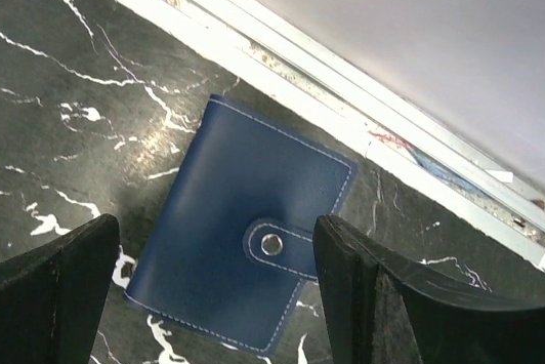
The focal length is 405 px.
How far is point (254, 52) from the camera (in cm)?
20.1
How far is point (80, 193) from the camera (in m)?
0.19
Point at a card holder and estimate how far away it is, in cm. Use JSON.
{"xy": [242, 234], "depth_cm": 18.5}
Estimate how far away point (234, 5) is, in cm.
19.6
